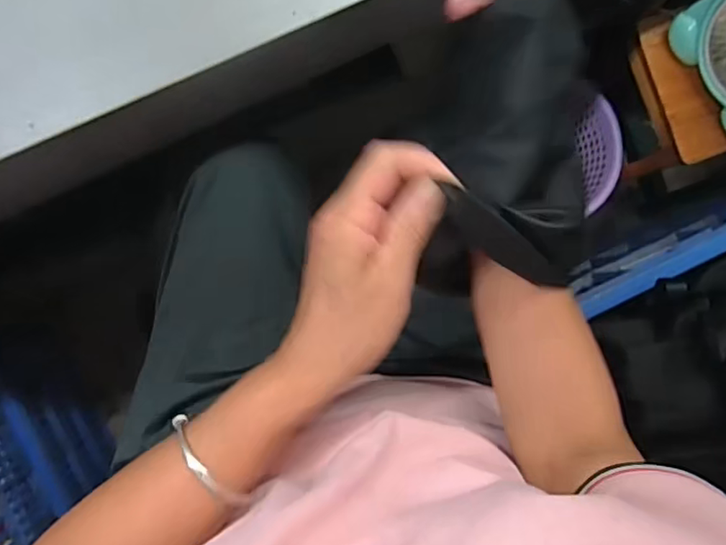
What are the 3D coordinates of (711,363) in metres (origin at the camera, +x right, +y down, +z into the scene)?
(0.429, 0.112, 0.688)

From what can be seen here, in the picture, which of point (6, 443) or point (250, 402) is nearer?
point (250, 402)

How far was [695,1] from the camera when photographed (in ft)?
2.454

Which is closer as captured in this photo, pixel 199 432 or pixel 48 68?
pixel 199 432

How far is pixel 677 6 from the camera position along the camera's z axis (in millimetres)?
772

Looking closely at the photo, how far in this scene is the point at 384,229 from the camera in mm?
297

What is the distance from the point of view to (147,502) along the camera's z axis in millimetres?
319

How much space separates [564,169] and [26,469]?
79.2 cm

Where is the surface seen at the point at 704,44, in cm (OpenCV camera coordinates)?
(46.9, -31.4, 75.8)

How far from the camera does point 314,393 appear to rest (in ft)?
0.957

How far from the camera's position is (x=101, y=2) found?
0.426 metres

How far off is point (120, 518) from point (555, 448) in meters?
0.266

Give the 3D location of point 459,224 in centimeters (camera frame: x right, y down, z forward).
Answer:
(5.3, -2.7, 30.6)

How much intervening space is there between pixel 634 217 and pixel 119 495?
47.84 inches

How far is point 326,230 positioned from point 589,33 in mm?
801

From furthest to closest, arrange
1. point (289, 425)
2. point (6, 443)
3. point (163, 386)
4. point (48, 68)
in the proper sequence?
point (6, 443)
point (163, 386)
point (48, 68)
point (289, 425)

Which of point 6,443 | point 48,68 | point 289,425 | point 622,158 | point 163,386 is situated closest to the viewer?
point 289,425

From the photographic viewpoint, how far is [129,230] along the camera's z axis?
1.028m

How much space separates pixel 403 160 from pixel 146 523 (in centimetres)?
24.2

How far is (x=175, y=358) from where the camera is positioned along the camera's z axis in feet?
1.587

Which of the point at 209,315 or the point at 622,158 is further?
the point at 622,158

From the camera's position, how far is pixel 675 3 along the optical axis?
0.771 m

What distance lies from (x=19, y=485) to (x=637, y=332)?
832 millimetres
